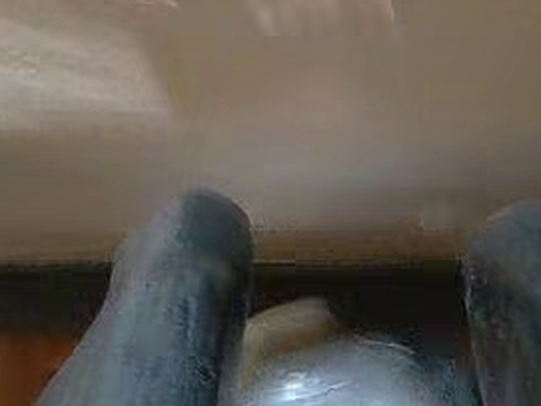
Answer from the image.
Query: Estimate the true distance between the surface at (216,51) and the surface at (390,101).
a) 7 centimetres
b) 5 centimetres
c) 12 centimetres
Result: b
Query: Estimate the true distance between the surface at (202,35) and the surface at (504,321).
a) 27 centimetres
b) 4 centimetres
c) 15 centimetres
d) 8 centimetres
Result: c
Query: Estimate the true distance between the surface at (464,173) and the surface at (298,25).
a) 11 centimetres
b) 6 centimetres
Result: b
